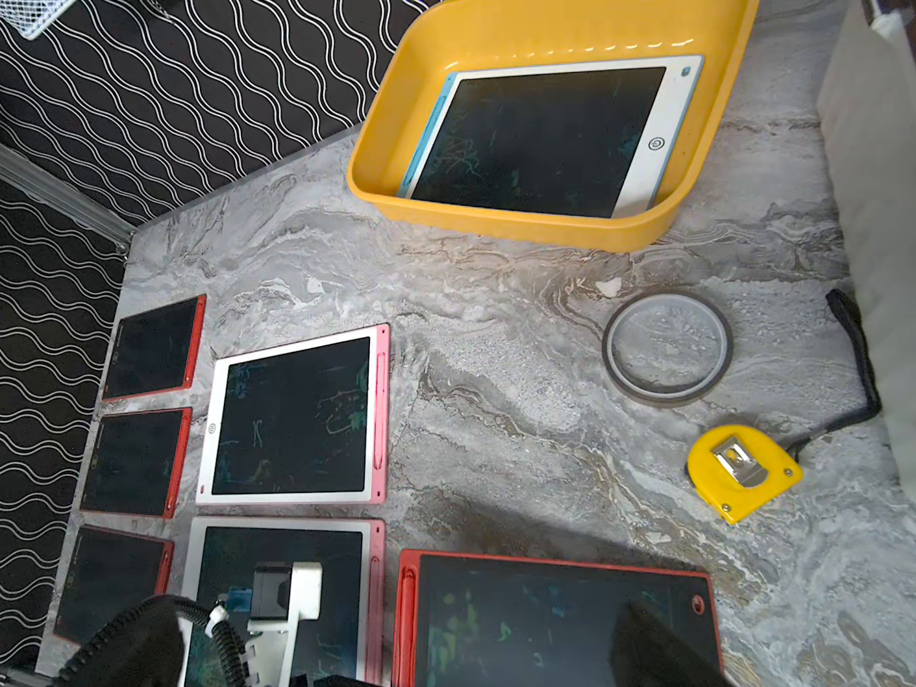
- If the tape roll at 668,347 and the red-framed tablet at 524,648 exchange spots in this image, where does the red-framed tablet at 524,648 sit relative to the tape roll at 668,347, left or right?
- Right
- If this image were projected onto a see-through screen, is the tape roll at 668,347 on the right or left for viewers on the projector's side?
- Right
- To carry the red-framed tablet at 524,648 over to the yellow tape measure at 742,469, should the arm head toward the right side of the frame?
- Yes
- If the image is revealed gradually from the bottom up, which of the red-framed tablet at 524,648 or the tape roll at 668,347 appears first?
- The red-framed tablet
